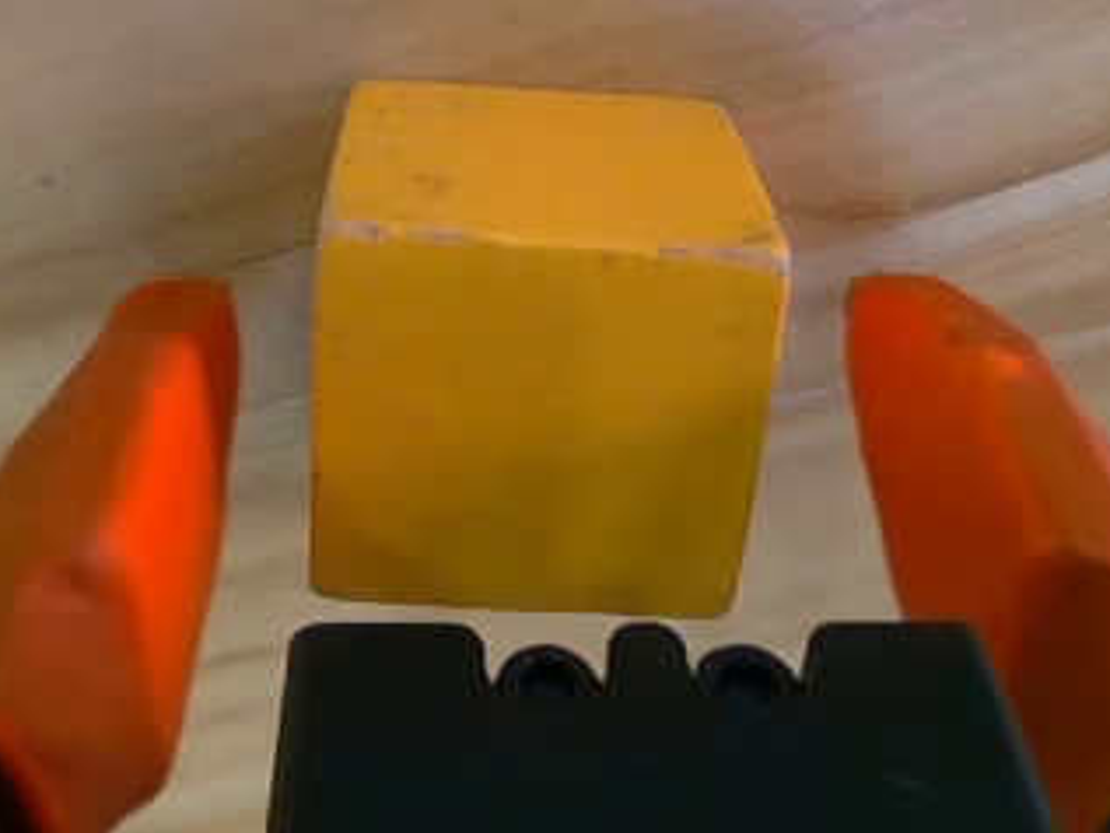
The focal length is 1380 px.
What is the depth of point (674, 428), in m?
0.120
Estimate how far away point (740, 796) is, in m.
0.072
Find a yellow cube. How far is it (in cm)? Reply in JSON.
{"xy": [547, 323], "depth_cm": 11.6}
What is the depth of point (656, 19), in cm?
14.5
